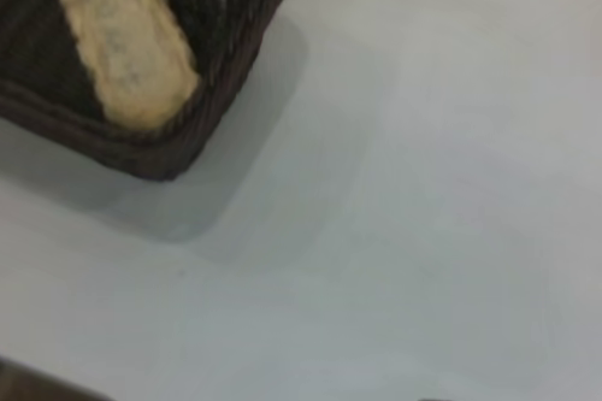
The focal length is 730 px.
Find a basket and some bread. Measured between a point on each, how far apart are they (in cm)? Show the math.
Basket: pixel (216, 96), depth ≈ 39.6 cm
Bread: pixel (129, 48), depth ≈ 44.4 cm
Gap across the image ≈ 7.0 cm
Depth gap = 44.4 - 39.6 = 4.8 cm
Distance = √(gap across the image² + depth gap²) = √(7.0² + 4.8²) = 8.5 cm
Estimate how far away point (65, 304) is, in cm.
44.2
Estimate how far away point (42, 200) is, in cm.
46.9
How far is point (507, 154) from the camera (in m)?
0.491
